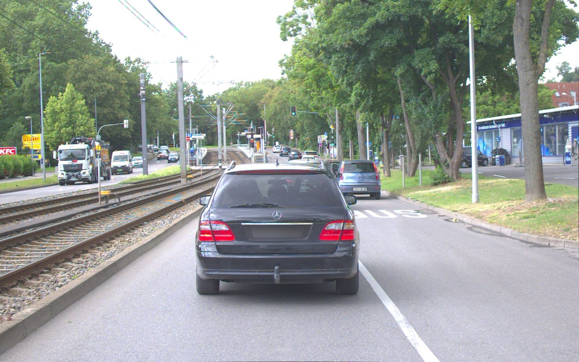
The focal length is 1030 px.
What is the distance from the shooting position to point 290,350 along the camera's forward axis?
332 inches

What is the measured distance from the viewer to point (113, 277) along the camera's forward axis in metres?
12.7

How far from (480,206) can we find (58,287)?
56.2 feet

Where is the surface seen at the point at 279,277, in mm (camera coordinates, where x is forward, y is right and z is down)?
(10213, -84, 985)

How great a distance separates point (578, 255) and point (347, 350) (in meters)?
8.76

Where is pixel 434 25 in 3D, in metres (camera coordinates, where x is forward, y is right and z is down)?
(42.01, 5.99, -6.13)

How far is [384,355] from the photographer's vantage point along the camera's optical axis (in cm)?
831

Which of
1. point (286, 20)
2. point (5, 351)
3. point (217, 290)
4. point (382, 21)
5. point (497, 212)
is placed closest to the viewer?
point (5, 351)

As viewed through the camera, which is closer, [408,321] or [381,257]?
[408,321]

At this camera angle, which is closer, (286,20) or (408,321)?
(408,321)

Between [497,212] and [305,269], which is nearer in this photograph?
[305,269]

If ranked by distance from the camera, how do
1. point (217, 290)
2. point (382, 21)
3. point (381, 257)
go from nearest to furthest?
point (217, 290), point (381, 257), point (382, 21)

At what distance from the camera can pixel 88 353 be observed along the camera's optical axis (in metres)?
8.25

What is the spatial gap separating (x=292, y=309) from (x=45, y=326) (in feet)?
8.65

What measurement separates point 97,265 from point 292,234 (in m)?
4.66

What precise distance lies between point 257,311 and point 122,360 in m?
2.85

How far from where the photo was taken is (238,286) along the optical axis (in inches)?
435

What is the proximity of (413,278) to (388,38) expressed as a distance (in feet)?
84.1

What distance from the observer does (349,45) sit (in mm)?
38528

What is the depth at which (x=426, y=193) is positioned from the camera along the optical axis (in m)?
37.3

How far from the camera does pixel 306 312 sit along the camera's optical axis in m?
10.5

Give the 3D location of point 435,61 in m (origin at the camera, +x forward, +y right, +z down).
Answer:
(37.95, 5.43, -4.23)

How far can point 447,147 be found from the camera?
4051cm
